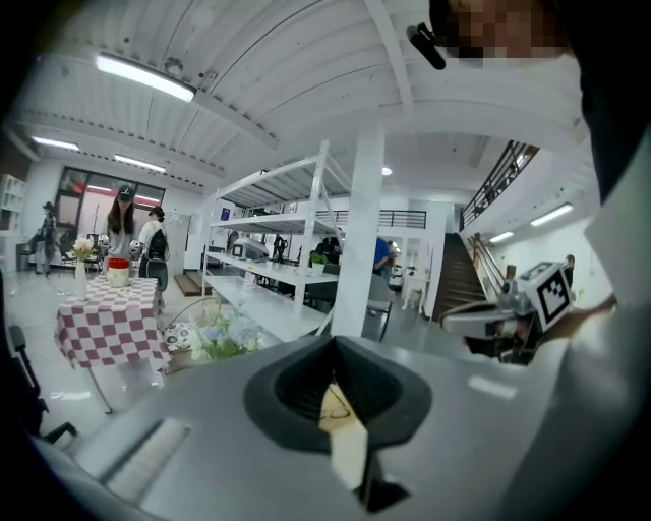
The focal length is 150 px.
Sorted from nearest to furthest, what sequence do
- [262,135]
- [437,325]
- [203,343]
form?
[203,343], [262,135], [437,325]

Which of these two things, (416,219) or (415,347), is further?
(416,219)

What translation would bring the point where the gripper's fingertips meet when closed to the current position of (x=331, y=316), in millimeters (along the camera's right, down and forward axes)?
(1, 457, 1209)

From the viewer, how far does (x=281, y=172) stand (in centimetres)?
114.6

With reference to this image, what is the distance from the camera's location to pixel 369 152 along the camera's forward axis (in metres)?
1.263

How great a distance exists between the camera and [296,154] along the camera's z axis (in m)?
1.938

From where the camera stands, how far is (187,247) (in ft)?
11.796

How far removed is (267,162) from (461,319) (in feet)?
9.914

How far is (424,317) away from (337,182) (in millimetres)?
2930

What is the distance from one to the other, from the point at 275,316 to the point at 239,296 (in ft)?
1.995

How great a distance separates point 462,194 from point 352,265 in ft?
24.978

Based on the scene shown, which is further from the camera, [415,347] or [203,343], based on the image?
[415,347]

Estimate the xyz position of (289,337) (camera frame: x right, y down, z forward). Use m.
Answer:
(-0.287, 0.548, 0.997)

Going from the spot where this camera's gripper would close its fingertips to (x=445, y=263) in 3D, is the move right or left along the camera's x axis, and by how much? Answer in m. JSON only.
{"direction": "right", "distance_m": 2.106}

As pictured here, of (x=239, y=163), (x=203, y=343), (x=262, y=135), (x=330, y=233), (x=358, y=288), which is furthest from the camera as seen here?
(x=239, y=163)

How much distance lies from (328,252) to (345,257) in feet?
4.408

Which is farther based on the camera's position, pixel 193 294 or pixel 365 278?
pixel 193 294

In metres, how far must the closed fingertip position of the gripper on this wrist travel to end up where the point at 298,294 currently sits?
0.861

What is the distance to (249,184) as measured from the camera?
1441 millimetres

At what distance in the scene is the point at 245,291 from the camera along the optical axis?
5.761 ft

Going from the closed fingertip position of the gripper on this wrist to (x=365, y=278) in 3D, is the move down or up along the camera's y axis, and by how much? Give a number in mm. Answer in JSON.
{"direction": "down", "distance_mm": 106}

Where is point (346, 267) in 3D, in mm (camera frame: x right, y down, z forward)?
(136, 61, 1276)

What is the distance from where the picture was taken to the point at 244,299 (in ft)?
4.933

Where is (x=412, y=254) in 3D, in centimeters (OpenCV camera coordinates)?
(359.6, -21.8, 624.1)

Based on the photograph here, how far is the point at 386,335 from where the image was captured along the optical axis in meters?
1.909

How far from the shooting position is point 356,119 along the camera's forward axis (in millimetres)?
1380

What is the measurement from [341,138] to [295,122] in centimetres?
71.8
